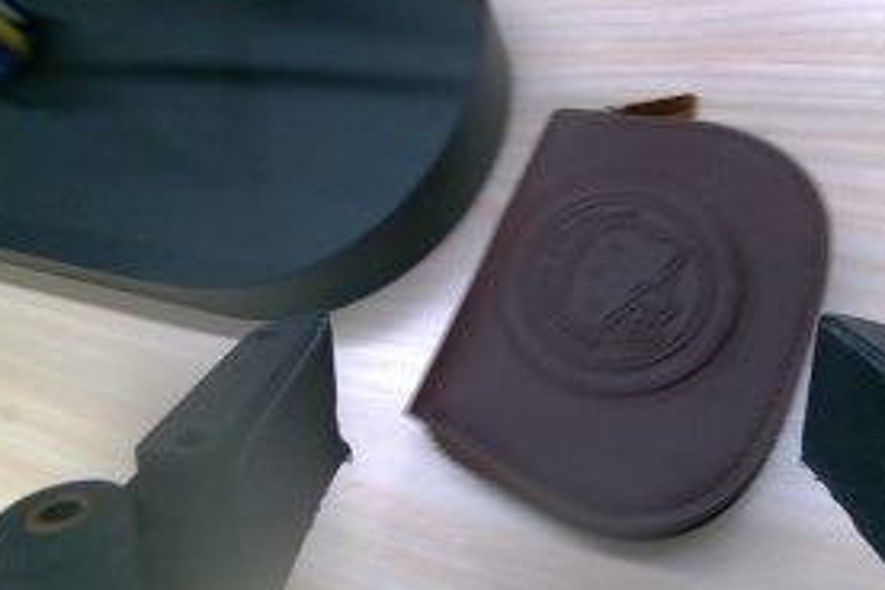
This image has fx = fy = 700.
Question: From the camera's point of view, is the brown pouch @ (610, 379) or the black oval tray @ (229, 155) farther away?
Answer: black oval tray

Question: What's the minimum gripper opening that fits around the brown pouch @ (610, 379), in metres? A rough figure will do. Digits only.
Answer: 0.08

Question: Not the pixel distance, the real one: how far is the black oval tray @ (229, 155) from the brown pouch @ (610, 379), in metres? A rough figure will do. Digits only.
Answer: 0.17

